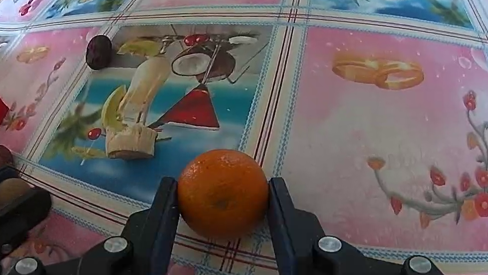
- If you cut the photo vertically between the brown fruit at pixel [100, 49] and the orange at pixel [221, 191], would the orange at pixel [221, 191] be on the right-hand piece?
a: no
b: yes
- b
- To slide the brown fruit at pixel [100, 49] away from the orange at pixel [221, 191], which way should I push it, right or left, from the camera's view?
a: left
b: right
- a
